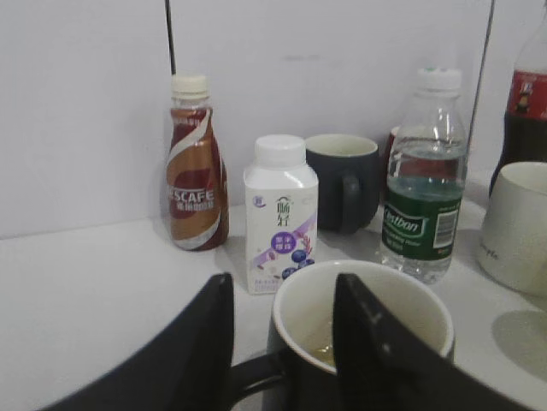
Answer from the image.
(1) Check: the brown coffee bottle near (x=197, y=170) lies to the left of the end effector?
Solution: yes
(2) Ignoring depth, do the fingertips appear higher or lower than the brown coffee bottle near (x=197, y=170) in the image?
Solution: lower
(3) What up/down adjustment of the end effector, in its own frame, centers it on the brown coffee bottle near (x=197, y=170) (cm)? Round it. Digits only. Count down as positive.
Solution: 4
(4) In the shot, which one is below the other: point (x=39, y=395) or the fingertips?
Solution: point (x=39, y=395)
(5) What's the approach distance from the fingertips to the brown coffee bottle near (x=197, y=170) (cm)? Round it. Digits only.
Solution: 25
